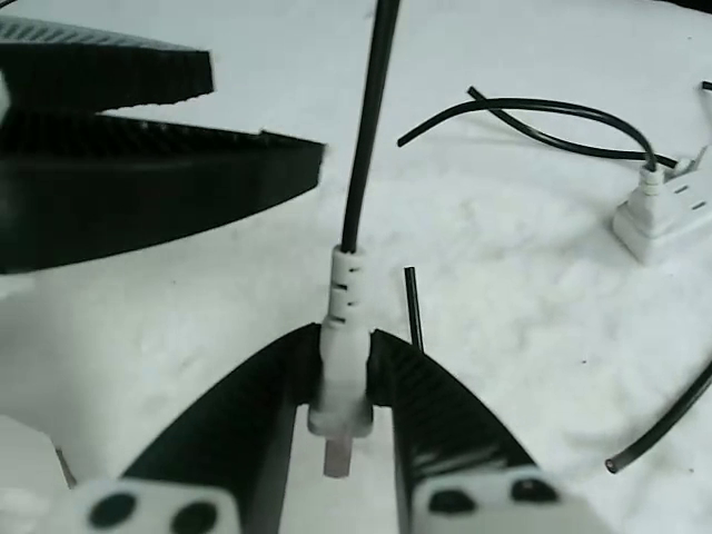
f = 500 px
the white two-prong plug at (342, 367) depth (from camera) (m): 0.126
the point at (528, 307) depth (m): 0.250
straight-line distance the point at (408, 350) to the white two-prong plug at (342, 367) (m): 0.017
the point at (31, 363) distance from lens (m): 0.262
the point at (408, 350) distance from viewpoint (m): 0.126
